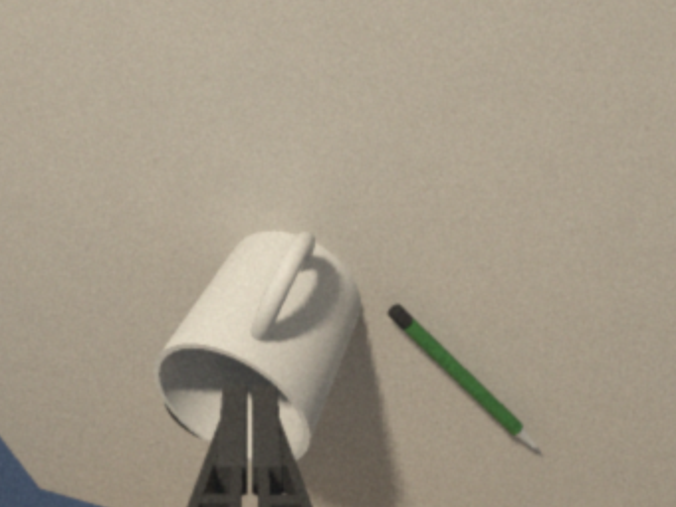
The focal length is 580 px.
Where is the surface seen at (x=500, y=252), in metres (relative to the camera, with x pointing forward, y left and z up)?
(0.302, -0.076, 0.002)

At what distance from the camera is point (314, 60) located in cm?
26.3

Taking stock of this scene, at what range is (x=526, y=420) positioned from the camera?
37.1 centimetres

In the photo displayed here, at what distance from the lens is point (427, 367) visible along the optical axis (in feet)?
1.211

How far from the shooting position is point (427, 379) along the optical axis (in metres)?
0.376

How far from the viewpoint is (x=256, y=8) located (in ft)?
0.834

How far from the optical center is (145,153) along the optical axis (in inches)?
13.00

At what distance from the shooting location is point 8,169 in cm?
37.8

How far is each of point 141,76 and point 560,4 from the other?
201mm

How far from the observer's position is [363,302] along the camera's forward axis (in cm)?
35.2

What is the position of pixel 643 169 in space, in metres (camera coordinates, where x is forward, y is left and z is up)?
(0.256, -0.120, 0.036)

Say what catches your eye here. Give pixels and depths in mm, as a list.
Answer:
- pen [460,373]: 352 mm
- mug [278,351]: 279 mm
